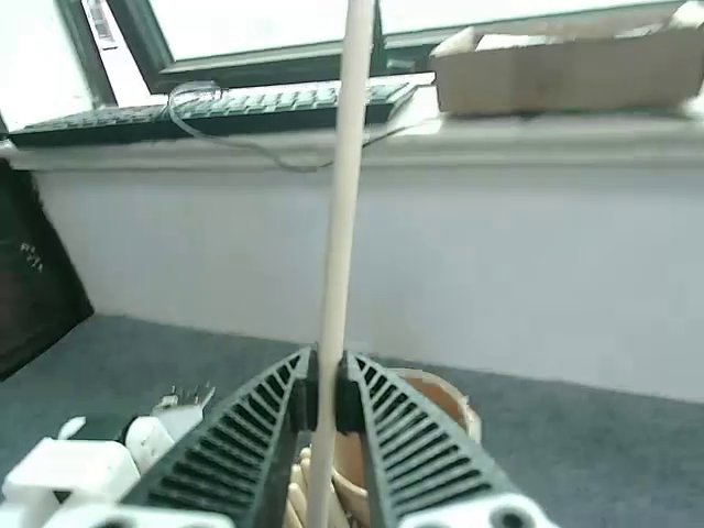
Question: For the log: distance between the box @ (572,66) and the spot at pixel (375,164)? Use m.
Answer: Straight line: 0.172 meters.

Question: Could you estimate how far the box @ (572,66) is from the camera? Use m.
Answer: 0.370 meters or so.

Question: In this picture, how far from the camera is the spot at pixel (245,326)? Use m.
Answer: I'd say 0.642 meters.

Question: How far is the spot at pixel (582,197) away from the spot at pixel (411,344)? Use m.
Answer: Somewhere around 0.238 meters.

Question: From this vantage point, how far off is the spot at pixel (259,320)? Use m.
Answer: Approximately 0.627 meters.

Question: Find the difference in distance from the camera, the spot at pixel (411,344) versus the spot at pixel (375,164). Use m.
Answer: Roughly 0.100 meters.

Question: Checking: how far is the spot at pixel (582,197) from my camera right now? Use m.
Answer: The camera is 0.400 meters from the spot at pixel (582,197).

